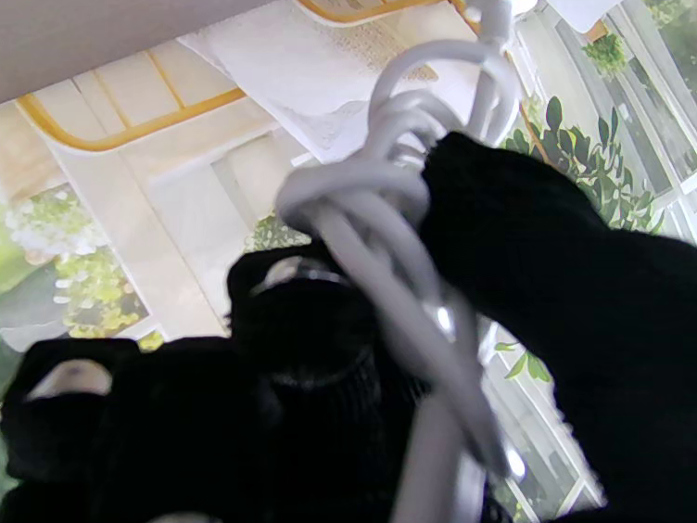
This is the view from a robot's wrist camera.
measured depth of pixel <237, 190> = 45.3 cm
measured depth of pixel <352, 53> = 53.8 cm
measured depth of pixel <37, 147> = 37.9 cm
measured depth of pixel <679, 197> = 87.9 cm
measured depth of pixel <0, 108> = 37.2 cm
